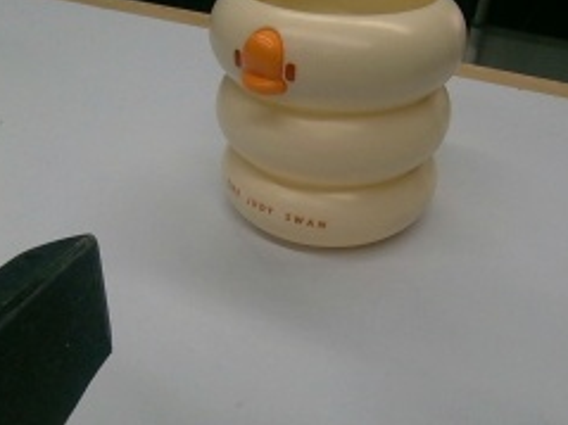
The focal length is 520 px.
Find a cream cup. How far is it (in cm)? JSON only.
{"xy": [338, 39], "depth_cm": 17.1}
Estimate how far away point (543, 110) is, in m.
0.356
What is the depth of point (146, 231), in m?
0.238
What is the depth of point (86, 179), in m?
0.270
